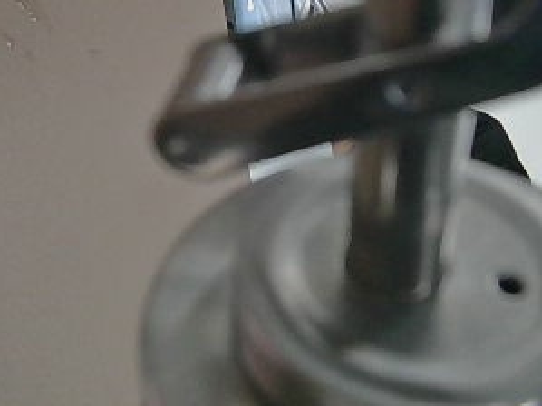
**Question:** Work out whether point column 136, row 310 or point column 271, row 37 is the more distant one.
A: point column 136, row 310 B: point column 271, row 37
**Answer:** A

**Question:** Work out whether point column 82, row 261 or point column 183, row 305 is the more distant one.
A: point column 183, row 305 B: point column 82, row 261
**Answer:** B

**Question:** Work out whether point column 392, row 374 or point column 125, row 345 is the more distant one.
A: point column 125, row 345 B: point column 392, row 374
**Answer:** A

**Question:** How far away from the viewer does point column 399, row 361 sit?
A: 71 mm B: 41 mm C: 122 mm D: 209 mm
**Answer:** C

**Question:** Roughly how far is point column 125, row 345 from point column 271, row 37 in the actual scene?
A: 748 mm B: 357 mm
**Answer:** B

